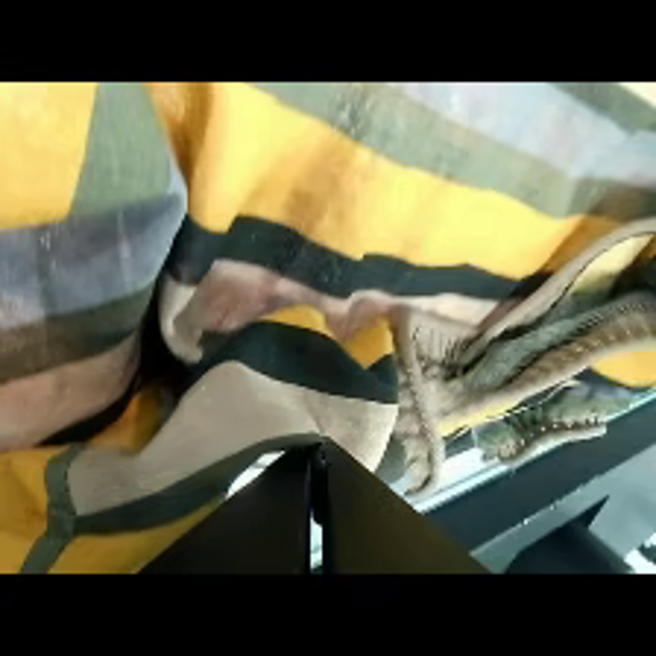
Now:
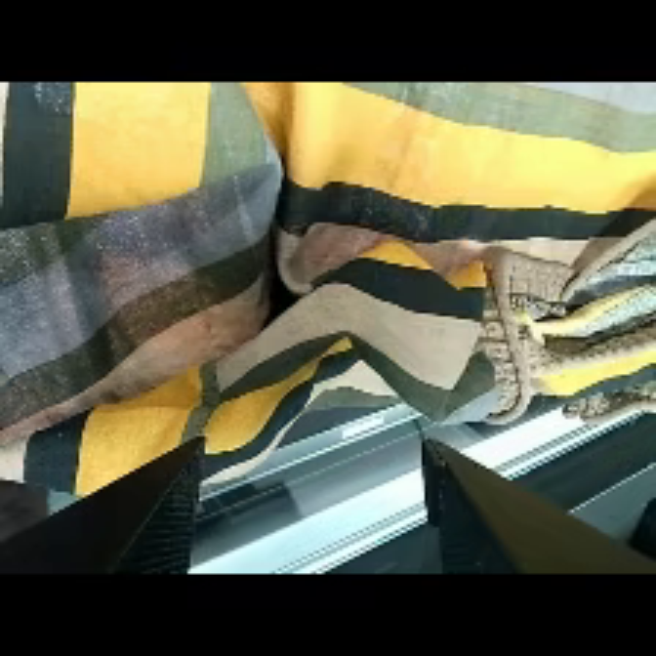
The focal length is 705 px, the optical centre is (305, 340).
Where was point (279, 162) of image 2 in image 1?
[185, 193]
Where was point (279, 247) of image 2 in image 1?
[165, 299]
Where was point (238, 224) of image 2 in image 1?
[116, 265]
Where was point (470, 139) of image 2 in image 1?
[403, 184]
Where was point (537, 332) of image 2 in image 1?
[437, 399]
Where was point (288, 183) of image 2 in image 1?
[189, 218]
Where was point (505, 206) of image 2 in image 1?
[425, 262]
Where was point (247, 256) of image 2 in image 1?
[123, 306]
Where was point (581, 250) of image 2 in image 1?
[488, 311]
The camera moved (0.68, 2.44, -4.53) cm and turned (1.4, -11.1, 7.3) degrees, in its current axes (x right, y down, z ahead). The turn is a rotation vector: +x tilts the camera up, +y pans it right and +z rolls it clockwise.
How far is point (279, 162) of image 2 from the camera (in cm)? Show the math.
Same point in image 1: (185, 193)
Lens distortion: small
Corrected for the turn = (185, 193) rotated by (-1.4, 11.1, -7.3) degrees = (306, 221)
Shift in y = 221 - 162 = 59 px
Pixels from centre = 221 - 340 = -119 px
Depth = (focal length × move down - pixels from centre × move ahead) / shift = (705 × 2.44 - (-119) × (-4.53)) / 59 = (1720.2 - 539.07) / 59 = 1181.13 / 59 = 20.0 cm
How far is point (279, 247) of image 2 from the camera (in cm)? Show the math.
Same point in image 1: (165, 299)
Lens distortion: small
Corrected for the turn = (165, 299) rotated by (-1.4, 11.1, -7.3) degrees = (300, 326)
Shift in y = 326 - 247 = 79 px
Pixels from centre = 326 - 340 = -14 px
Depth = (focal length × move down - pixels from centre × move ahead) / shift = (705 × 2.44 - (-14) × (-4.53)) / 79 = (1720.2 - 63.42) / 79 = 1656.78 / 79 = 21.0 cm
